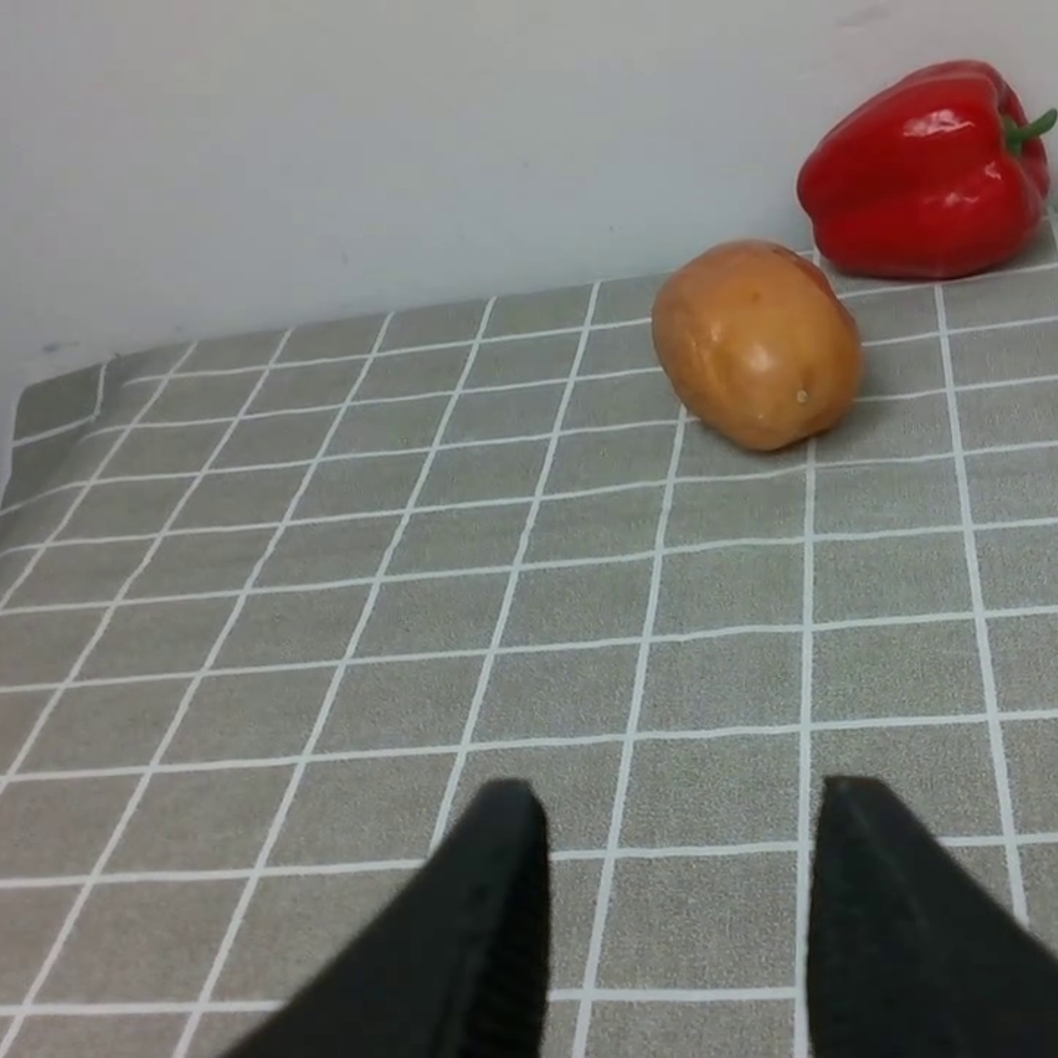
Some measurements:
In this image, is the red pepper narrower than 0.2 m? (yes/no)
yes

